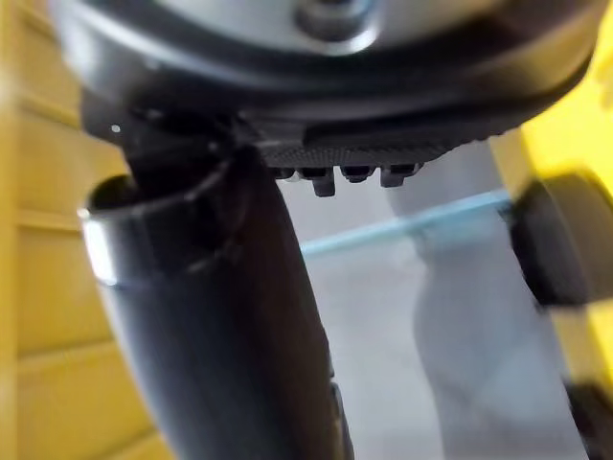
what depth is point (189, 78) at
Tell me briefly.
Approximately 2.2 inches.

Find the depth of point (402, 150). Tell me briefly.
Roughly 3.0 inches from the viewpoint.

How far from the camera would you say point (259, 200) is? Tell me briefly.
Approximately 2.5 inches.

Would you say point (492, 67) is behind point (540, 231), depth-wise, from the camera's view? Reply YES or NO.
NO.

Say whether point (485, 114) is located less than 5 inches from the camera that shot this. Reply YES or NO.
YES.

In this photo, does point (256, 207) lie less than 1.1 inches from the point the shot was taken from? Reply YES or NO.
NO.

